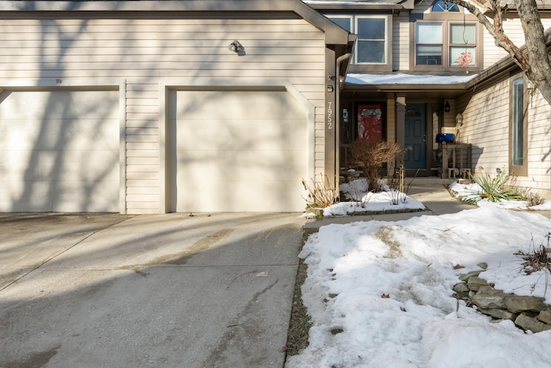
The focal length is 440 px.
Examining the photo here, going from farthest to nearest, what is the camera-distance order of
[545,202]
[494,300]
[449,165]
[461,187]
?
[449,165] > [461,187] > [545,202] > [494,300]

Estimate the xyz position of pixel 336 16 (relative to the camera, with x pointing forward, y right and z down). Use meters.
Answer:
(13.58, 1.88, -5.13)

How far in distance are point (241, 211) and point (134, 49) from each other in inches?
132

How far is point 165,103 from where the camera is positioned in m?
7.56

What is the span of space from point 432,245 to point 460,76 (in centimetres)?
1026

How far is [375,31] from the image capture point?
1360cm

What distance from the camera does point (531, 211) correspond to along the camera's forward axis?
7.27m

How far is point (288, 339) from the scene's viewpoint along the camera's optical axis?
3179mm

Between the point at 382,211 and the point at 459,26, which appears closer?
the point at 382,211

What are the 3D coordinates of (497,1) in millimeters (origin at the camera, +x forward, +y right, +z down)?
(3897, 1928, -1589)

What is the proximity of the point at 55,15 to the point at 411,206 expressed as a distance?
6.75m

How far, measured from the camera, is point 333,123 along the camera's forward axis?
7.60 metres

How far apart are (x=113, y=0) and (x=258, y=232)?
15.5ft

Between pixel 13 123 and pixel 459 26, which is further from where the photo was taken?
pixel 459 26

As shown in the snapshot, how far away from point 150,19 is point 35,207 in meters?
3.85

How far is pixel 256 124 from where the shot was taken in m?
7.71

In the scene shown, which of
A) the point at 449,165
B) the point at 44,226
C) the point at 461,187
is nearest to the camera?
the point at 44,226

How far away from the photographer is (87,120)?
7.67 m

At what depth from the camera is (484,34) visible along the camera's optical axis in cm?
1365

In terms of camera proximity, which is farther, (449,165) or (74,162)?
(449,165)

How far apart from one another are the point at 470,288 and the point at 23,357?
134 inches

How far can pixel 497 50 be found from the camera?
540 inches

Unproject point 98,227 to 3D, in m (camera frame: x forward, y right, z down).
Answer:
(6.47, -2.61, 0.64)
